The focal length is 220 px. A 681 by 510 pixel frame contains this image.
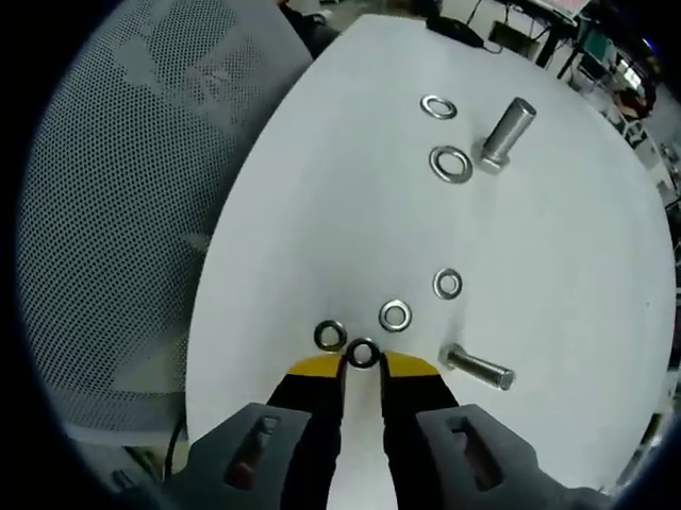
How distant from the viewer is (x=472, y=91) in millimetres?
181

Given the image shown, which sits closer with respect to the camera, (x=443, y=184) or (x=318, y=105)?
(x=443, y=184)

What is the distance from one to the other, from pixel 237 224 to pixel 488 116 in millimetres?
257

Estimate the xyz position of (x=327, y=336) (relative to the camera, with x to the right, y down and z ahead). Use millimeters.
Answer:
(-17, 49, 129)

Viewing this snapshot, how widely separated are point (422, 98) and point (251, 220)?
0.193 meters

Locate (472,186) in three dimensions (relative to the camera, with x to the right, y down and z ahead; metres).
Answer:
(0.090, -0.052, 0.150)

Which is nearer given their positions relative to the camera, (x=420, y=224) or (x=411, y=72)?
(x=420, y=224)

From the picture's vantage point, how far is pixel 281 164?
160 mm

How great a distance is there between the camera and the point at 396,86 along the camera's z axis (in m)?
0.181

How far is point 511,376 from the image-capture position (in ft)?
0.205

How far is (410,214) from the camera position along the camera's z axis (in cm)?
14.5

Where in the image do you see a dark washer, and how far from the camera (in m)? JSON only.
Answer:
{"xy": [364, 353], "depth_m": 0.125}

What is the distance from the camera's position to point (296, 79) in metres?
0.205

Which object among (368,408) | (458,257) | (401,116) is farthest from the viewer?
(401,116)

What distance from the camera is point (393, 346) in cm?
12.6

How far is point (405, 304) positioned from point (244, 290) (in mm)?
105

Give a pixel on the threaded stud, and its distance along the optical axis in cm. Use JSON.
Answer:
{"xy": [504, 132], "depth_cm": 11.5}

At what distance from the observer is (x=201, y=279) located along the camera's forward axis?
0.140m
